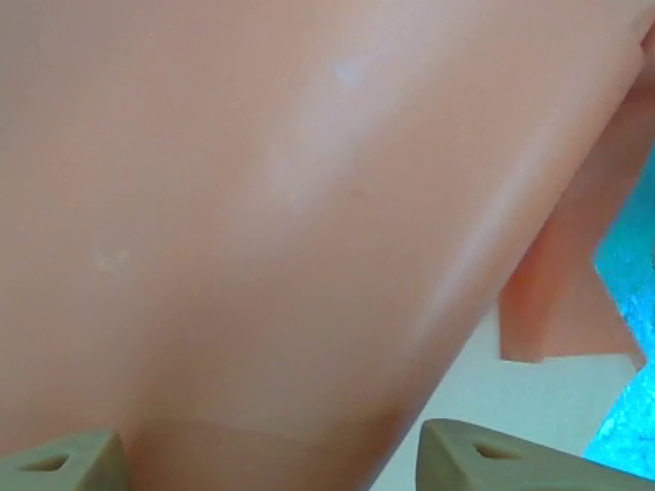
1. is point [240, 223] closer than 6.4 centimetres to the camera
no
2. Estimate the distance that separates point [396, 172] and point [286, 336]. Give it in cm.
Around 2.9 centimetres, point to point.
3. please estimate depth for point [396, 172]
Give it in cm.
The camera is 9.4 centimetres from point [396, 172].
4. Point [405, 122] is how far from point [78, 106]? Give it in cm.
Around 4.7 centimetres, point to point.
